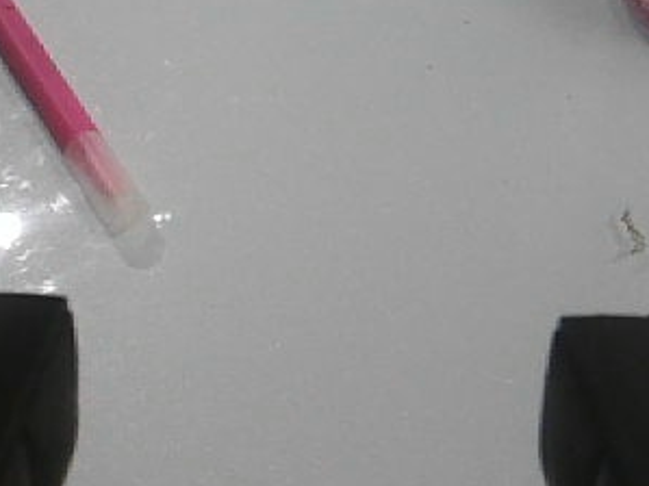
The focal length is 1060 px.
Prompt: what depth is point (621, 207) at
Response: Depth: 37.8 centimeters.

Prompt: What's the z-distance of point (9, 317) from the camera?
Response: Somewhere near 10.8 centimeters.

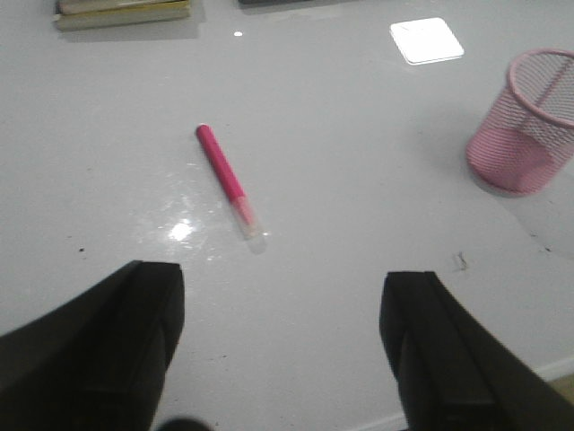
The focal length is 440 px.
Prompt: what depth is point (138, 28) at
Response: Depth: 52.6 centimeters.

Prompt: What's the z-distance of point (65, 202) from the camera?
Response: Somewhere near 39.0 centimeters.

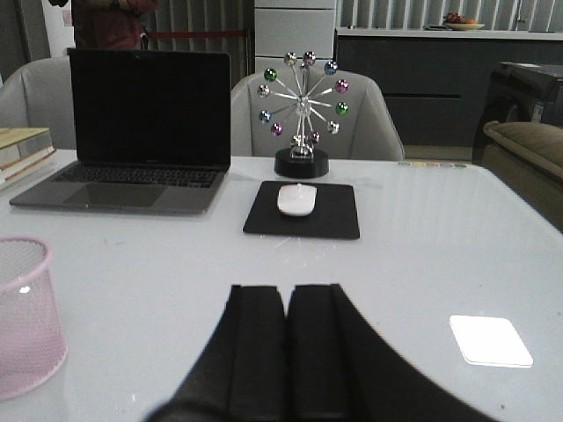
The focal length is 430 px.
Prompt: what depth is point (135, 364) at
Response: Depth: 37.8 centimeters.

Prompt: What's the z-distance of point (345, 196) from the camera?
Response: Somewhere near 72.8 centimeters.

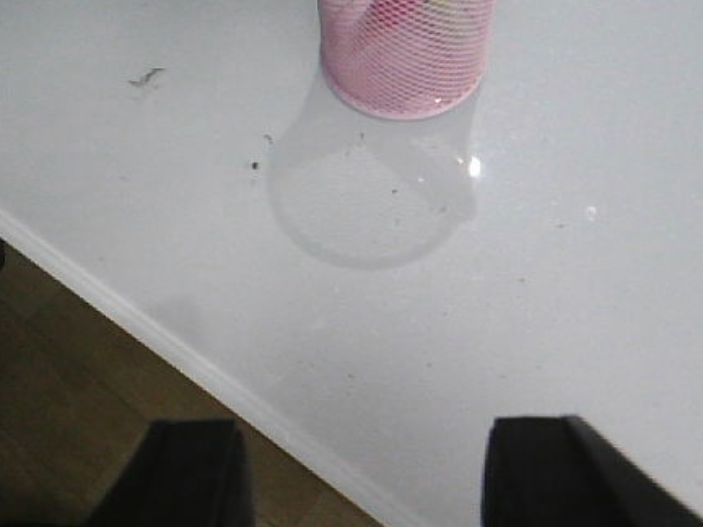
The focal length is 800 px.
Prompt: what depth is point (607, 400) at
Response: Depth: 32.0 centimeters.

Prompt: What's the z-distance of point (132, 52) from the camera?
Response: Somewhere near 40.0 centimeters.

